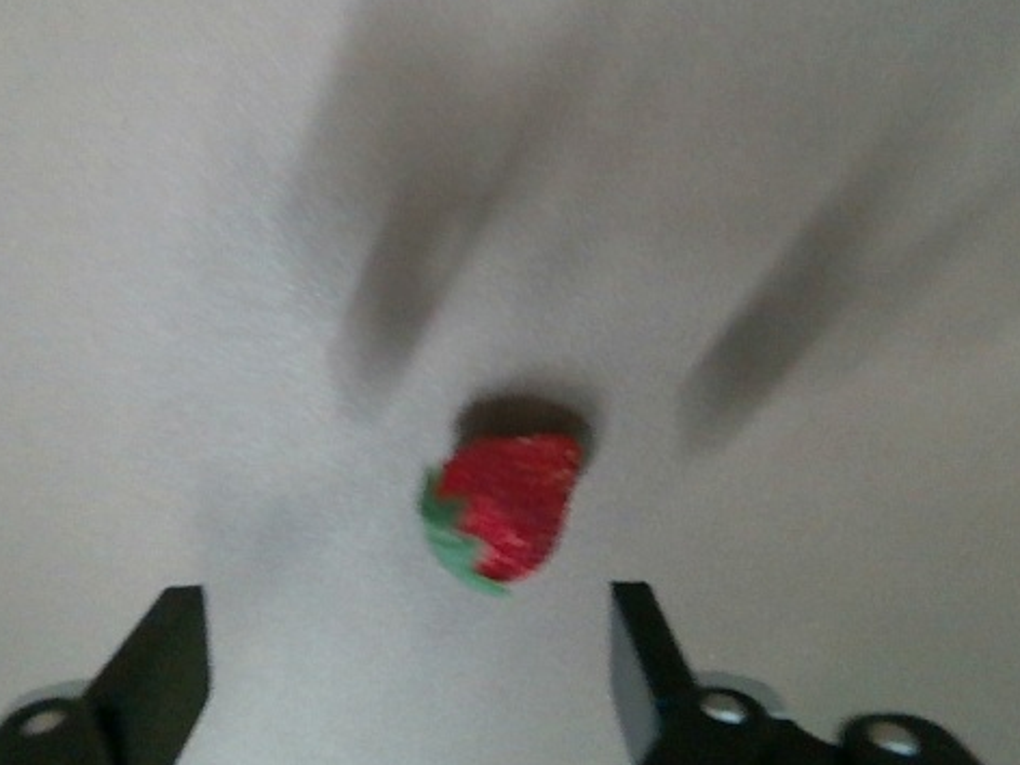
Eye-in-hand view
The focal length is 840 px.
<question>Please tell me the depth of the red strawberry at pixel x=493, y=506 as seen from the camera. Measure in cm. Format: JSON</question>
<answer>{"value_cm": 16.7}</answer>
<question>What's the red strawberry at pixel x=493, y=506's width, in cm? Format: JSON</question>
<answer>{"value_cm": 2.9}</answer>
